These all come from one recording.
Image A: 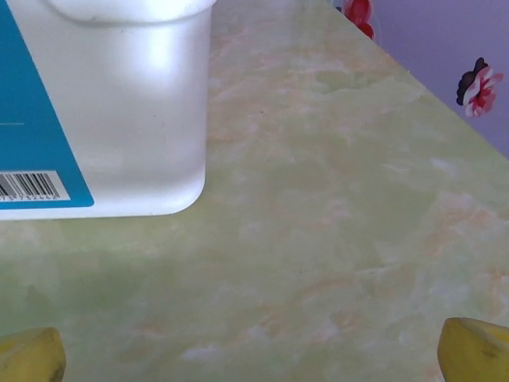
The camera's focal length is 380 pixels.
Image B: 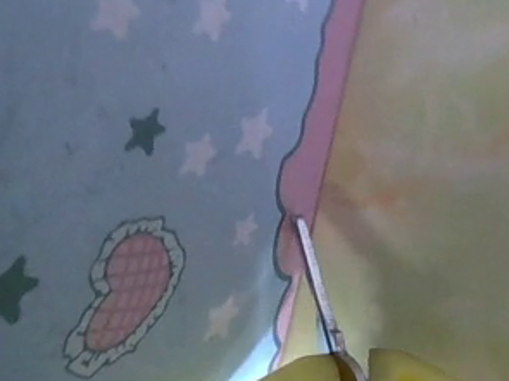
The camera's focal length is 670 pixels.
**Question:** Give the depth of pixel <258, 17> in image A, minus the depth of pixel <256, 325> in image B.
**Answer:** 24.3 cm.

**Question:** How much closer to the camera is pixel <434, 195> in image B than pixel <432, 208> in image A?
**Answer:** 11.0 cm.

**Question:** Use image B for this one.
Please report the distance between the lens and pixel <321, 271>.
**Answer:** 10.7 cm.

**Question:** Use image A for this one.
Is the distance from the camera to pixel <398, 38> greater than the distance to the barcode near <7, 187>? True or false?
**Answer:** True.

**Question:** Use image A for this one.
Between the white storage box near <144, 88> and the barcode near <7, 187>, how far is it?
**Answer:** 8.0 cm.

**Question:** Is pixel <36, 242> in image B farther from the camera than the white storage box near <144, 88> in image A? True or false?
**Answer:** False.

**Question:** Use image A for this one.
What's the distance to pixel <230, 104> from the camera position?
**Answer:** 25.6 cm.

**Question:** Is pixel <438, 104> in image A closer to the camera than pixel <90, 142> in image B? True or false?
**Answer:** False.

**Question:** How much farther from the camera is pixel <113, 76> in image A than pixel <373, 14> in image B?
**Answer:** 2.0 cm.

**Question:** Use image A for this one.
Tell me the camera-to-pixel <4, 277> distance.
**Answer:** 16.1 cm.

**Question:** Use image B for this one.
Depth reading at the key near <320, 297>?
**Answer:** 10.6 cm.

